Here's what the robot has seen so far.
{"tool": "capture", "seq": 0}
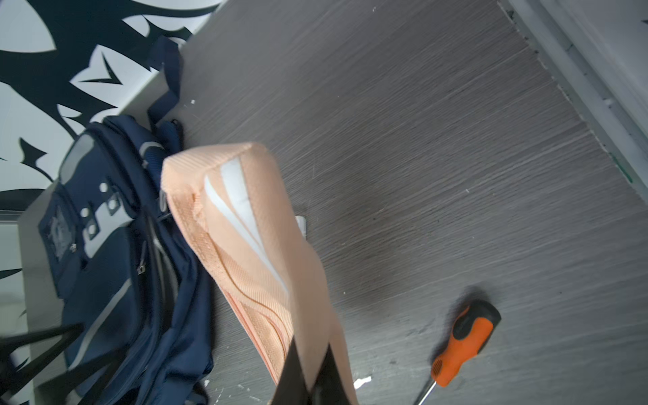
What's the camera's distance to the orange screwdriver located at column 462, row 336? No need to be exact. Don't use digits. Twenty centimetres.
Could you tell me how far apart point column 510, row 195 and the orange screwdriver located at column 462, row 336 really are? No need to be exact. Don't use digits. Thirteen centimetres.
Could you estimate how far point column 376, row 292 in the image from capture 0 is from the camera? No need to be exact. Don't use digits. Twenty-five centimetres.
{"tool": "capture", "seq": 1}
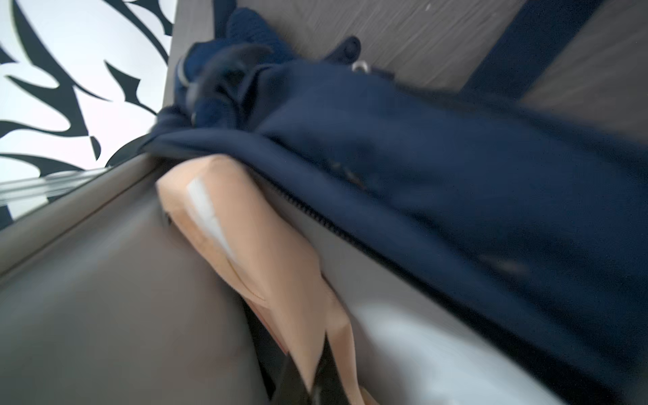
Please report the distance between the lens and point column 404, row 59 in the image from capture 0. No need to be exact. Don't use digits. Twenty-six centimetres.
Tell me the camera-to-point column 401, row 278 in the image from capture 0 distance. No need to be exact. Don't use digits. Twenty-four centimetres.
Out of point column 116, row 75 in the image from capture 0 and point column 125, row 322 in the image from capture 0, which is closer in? Point column 125, row 322 in the image from capture 0.
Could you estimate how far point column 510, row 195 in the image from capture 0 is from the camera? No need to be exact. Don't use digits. Twenty-one centimetres.
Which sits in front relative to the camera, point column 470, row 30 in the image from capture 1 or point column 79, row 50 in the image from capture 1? Point column 470, row 30 in the image from capture 1.
